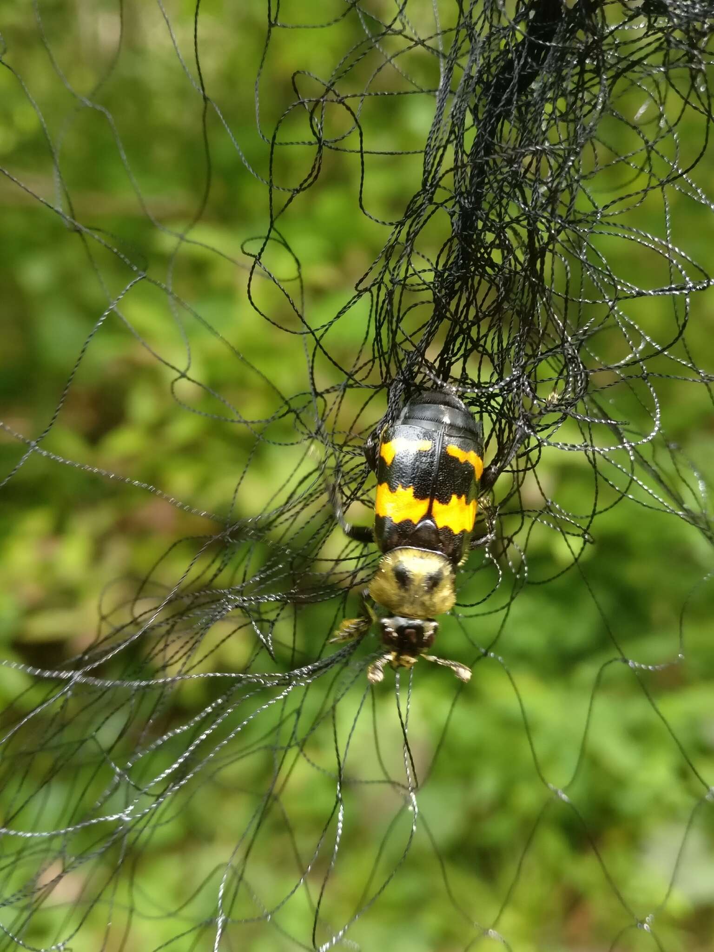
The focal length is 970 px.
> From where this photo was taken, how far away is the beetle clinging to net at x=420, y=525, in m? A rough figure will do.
0.07 m.
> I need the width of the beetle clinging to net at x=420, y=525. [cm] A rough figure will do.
1 cm.
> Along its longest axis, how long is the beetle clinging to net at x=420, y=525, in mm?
20 mm.
